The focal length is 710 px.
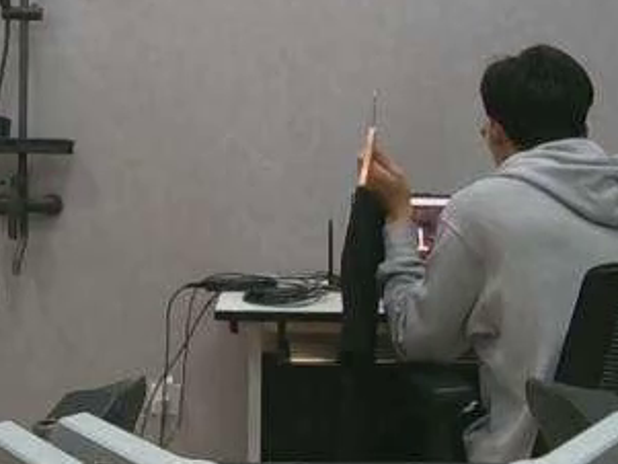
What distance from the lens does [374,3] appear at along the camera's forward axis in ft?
6.395

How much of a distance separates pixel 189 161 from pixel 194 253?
25.6 cm

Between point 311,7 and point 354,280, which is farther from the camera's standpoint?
point 311,7

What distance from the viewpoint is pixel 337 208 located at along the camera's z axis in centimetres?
198.9

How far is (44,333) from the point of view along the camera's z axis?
199.1cm

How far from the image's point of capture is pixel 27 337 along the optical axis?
78.31 inches

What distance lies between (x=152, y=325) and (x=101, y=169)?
0.455 meters

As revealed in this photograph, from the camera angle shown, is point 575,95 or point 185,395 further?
point 185,395

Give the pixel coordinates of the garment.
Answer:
(360, 276)

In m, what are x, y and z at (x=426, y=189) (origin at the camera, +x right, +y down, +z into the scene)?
(0.330, -0.124, 2.012)

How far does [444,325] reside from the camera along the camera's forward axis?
1.170 meters

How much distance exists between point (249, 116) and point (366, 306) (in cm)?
90.9

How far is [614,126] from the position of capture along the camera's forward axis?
2.040 meters

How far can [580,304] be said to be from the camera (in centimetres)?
89.5

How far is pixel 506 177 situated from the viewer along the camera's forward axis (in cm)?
113.8

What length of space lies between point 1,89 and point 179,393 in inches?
38.03

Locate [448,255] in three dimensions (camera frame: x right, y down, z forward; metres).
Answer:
(0.222, 0.034, 1.141)

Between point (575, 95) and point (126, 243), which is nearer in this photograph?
point (575, 95)
